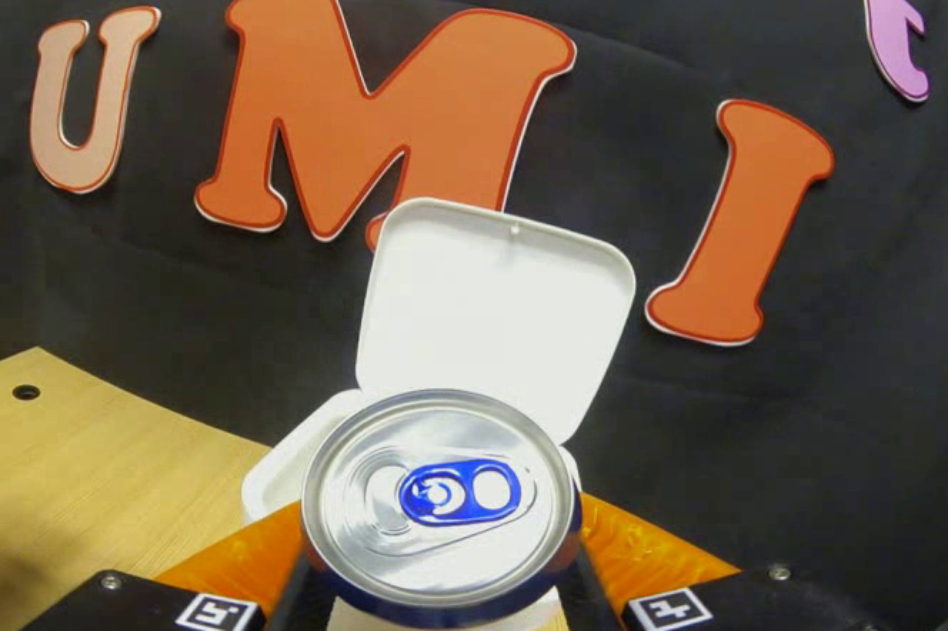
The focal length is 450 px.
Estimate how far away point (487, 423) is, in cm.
11.7
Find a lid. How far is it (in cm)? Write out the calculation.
Position in the image: (500, 293)
Endpoints: (369, 284), (613, 350)
Size in the image = sqrt((613 - 369)^2 + (350 - 284)^2) = 253 px
Actual size: about 18.8 cm
Distance from the camera = focal length * actual size / size in the image = 450 * 18.8 / 253 = 33.4 cm
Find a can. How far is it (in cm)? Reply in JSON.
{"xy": [437, 493], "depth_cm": 10.5}
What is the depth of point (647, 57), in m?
0.336
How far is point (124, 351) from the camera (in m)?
0.584
